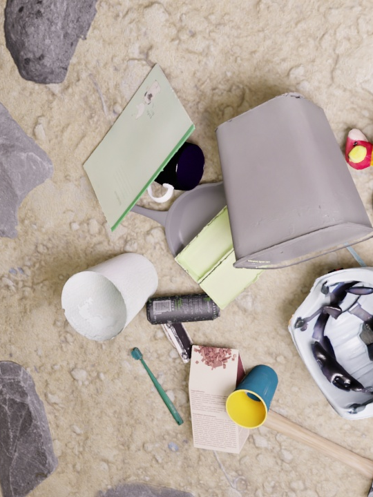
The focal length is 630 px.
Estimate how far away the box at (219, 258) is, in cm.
114.1
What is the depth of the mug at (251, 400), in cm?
118.7
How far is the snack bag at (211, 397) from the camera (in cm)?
124.5
